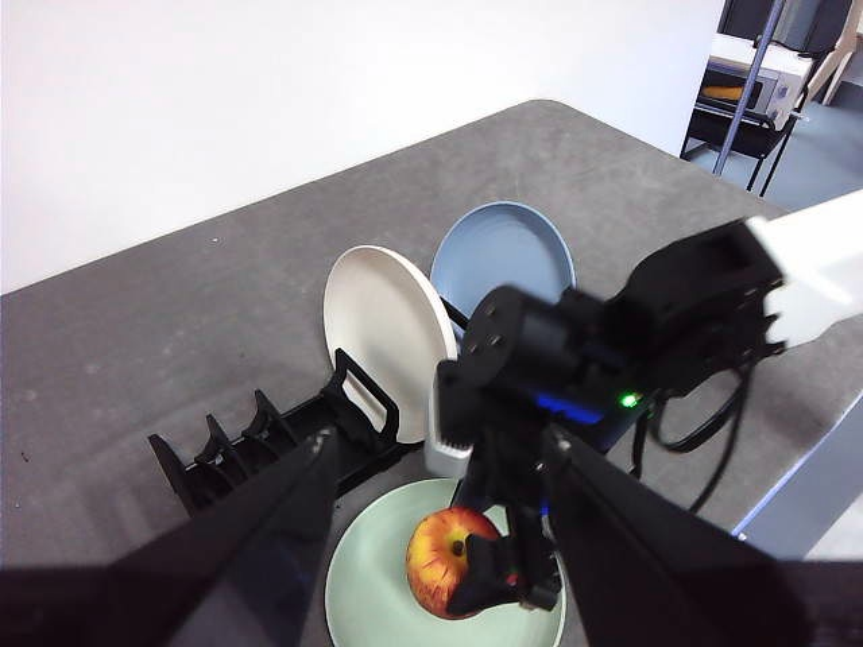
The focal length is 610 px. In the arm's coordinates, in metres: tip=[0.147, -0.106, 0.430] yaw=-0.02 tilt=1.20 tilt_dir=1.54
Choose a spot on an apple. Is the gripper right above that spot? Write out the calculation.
Apple: at (453, 558)
Going straight down, the gripper lands: below the picture
Offset right in the picture ≈ 0.013 m
Offset up in the picture ≈ 0.119 m
Picture right, in the arm's axes = (cos(yaw), sin(yaw)) = (cos(-0.02), sin(-0.02)) = (1.000, -0.020)
Picture up, in the arm's axes = (-sin(yaw), cos(yaw)) = (0.020, 1.000)
Move = offset right × picture right + offset up × picture up = 0.013 × (1.000, -0.020) + 0.119 × (0.020, 1.000) = (0.015, 0.119) m
Goal = tip + move = (0.147, -0.106) + (0.015, 0.119) = (0.162, 0.013) m
Distance to move = √(0.015² + 0.119²) = 0.120 m
Lined up (within 0.02 m)? 0.120 ≥ 0.02, so no
